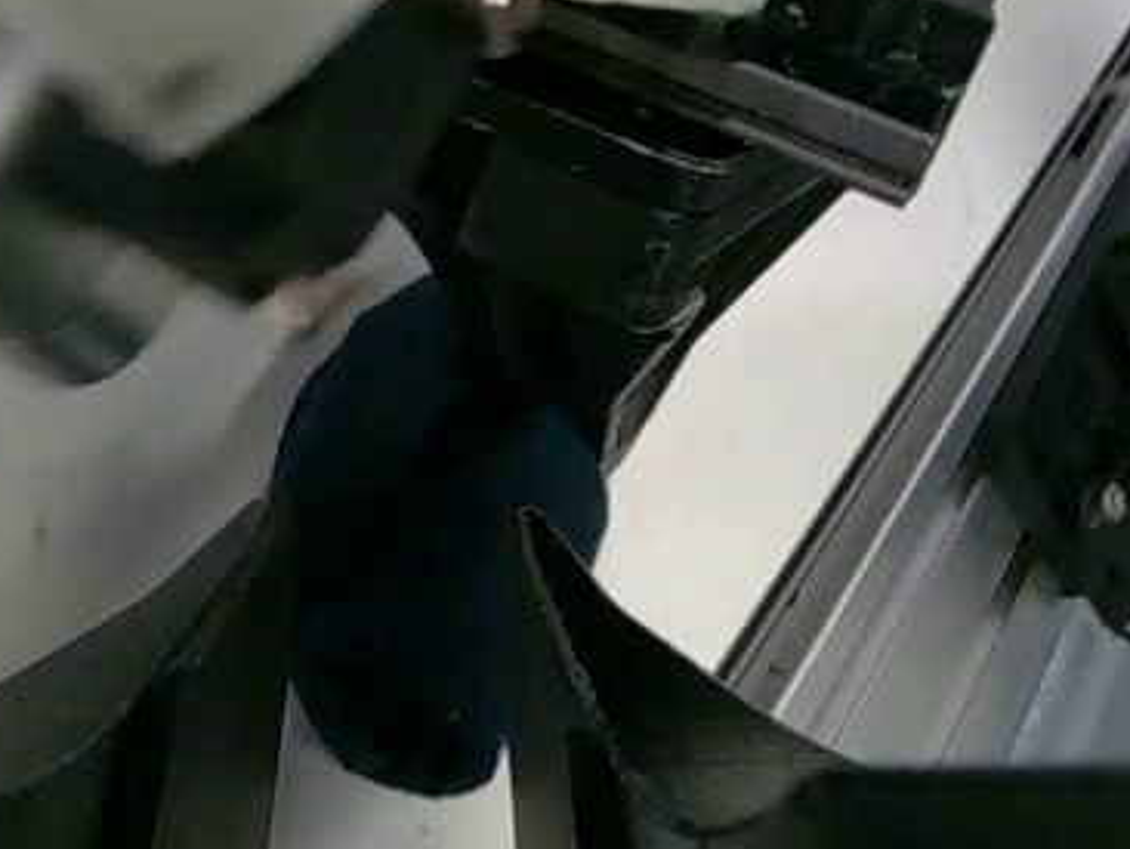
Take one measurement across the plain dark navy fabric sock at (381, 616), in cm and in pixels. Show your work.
True size ≈ 5.8 cm
Endpoints: (324, 741), (484, 393)
Size in pixels = √((484 - 324)² + (741 - 393)²) = 383 px
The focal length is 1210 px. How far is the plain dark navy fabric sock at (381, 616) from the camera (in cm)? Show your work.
Depth = focal length · true size / size in pixels = 1210 · 5.8 / 383 = 18.3 cm
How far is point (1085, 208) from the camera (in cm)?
39.4
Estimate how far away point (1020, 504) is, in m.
0.320
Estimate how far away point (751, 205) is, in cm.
11.7
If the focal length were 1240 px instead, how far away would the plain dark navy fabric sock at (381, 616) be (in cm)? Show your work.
Depth = focal length · true size / size in pixels = 1240 · 5.8 / 383 = 18.8 cm
